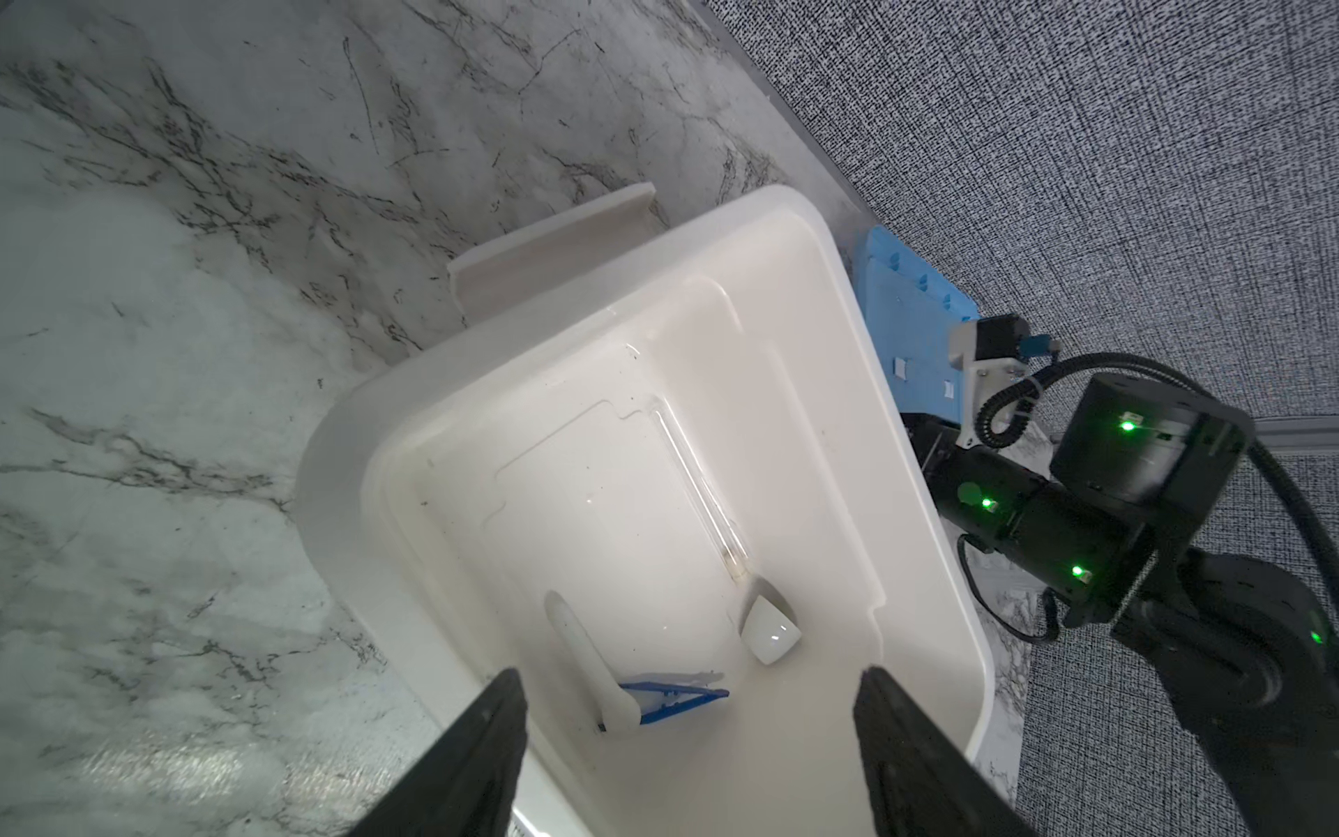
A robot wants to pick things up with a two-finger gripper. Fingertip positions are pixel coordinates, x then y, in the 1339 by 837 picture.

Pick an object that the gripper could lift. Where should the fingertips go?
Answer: [[666, 721], [674, 674]]

